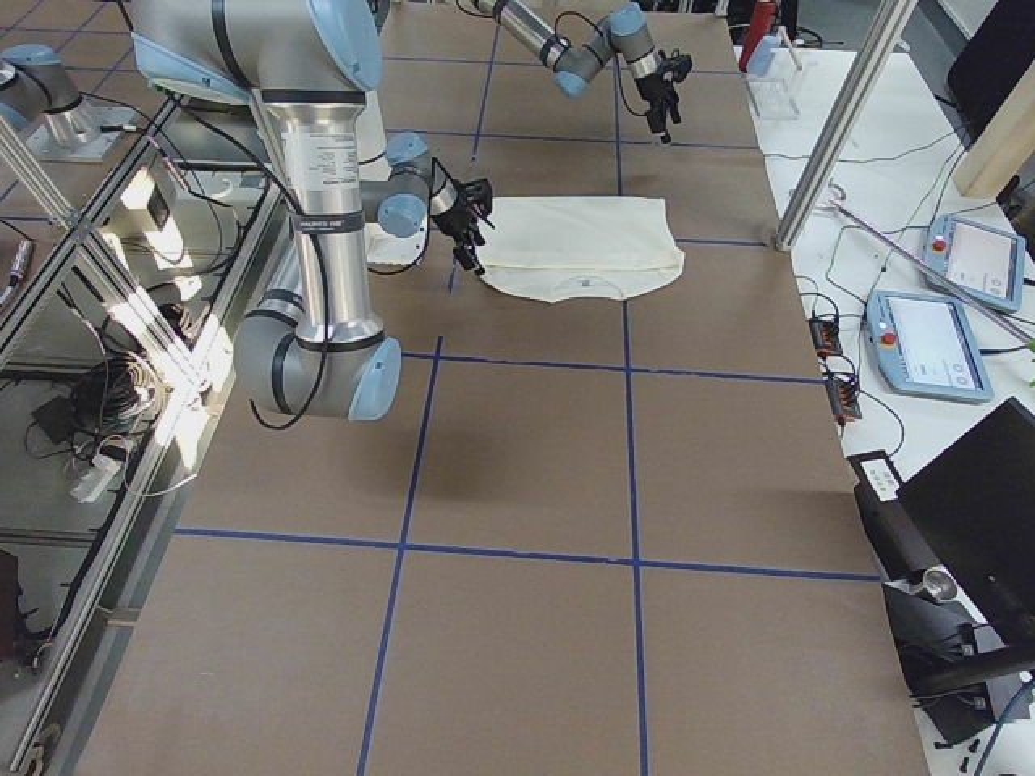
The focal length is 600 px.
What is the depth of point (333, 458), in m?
1.11
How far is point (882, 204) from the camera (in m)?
1.70
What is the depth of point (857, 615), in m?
0.95
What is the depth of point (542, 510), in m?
1.06
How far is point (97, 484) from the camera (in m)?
1.84
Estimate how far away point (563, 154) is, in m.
1.66
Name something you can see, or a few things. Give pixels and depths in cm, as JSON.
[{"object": "black monitor panel", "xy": [974, 497], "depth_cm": 86.5}, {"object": "black stand with metal cup", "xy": [963, 681], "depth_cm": 94.5}, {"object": "pink metal rod", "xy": [933, 269], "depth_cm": 150.2}, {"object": "red bottle", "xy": [759, 25], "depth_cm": 198.1}, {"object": "aluminium frame post", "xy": [890, 28], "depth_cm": 101.3}, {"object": "wooden board", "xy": [1005, 147], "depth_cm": 159.2}]
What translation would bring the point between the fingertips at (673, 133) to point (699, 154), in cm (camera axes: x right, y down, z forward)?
9.9, 1.6, 10.4
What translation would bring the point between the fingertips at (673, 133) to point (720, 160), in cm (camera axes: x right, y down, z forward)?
15.1, 4.0, 8.5
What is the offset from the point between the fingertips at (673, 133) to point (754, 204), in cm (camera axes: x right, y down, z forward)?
20.5, 18.8, -1.2
